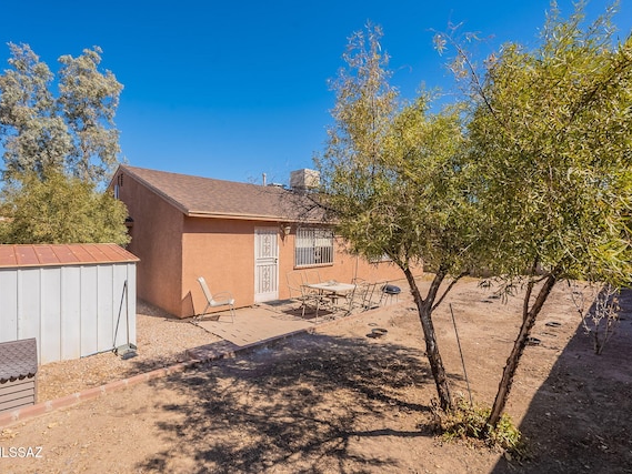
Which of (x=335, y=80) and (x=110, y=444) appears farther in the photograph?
(x=335, y=80)

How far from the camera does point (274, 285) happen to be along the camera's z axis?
10.5 meters

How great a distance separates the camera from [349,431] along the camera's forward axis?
3804 mm

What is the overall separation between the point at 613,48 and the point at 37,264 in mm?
7684

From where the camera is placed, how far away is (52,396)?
13.5 feet

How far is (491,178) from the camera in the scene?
9.09ft

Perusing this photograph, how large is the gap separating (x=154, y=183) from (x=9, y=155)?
1760 cm

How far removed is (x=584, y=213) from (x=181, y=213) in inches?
324

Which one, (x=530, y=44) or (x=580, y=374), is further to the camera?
(x=580, y=374)

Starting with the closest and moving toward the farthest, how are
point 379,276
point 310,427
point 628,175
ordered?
point 628,175, point 310,427, point 379,276

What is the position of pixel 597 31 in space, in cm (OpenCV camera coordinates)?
(239, -175, 272)

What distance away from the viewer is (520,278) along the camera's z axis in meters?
2.86

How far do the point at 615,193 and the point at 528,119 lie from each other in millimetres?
863

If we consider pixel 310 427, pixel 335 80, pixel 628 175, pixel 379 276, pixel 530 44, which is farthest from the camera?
pixel 379 276

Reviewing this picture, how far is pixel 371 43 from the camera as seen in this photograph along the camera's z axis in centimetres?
451

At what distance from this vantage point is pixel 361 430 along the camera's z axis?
385cm

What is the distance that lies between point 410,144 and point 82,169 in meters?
25.2

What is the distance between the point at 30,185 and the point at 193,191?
4189 millimetres

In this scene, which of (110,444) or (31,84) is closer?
(110,444)

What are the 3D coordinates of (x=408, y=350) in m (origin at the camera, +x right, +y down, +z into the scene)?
(1.99, 2.47, 6.72)

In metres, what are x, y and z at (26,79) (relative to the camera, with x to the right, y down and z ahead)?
(-19.55, -10.62, 19.45)

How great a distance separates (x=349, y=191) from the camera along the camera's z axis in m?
4.36

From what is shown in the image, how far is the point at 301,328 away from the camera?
764 centimetres
